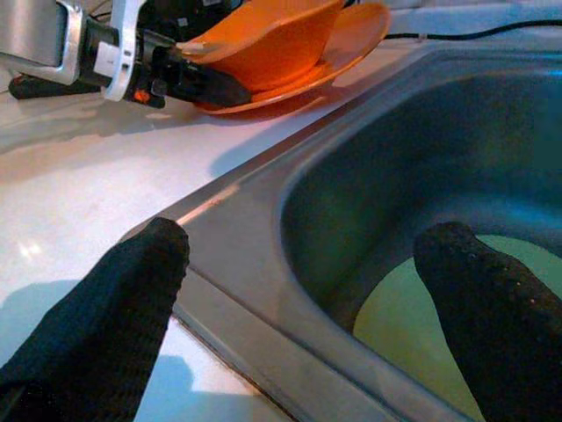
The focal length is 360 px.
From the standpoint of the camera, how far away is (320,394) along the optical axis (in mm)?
112

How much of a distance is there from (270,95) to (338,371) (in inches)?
9.96

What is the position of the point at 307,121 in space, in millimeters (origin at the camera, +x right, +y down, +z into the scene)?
(21, -73, 301)

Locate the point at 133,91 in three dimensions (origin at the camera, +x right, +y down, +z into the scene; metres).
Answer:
(-0.124, -0.095, 0.289)

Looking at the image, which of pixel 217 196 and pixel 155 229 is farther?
pixel 217 196

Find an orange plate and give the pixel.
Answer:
(351, 43)

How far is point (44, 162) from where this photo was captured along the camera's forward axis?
31.7 centimetres

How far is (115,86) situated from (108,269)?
24.9cm

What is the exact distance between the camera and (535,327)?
0.201 ft

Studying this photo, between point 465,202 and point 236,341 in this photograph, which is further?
point 465,202

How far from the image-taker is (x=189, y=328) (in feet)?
0.470

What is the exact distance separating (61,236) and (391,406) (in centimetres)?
20.1

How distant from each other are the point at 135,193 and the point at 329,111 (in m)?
0.176

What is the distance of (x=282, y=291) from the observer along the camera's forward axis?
0.151 metres

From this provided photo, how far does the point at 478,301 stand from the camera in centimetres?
7.5

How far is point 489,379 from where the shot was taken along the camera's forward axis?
0.072 meters

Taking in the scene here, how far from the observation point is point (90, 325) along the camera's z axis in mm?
61

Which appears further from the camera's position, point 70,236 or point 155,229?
point 70,236
